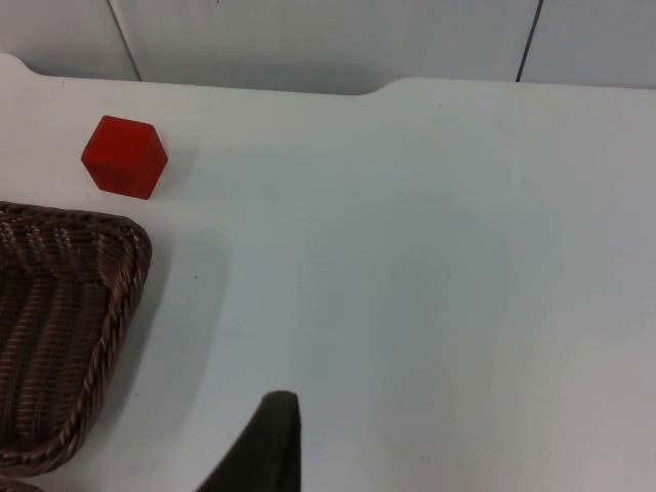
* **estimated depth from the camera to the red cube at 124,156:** 53.7 cm
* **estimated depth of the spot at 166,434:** 46.5 cm
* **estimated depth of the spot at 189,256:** 54.0 cm
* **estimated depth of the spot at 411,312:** 50.3 cm
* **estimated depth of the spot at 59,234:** 48.9 cm
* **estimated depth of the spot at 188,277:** 53.0 cm
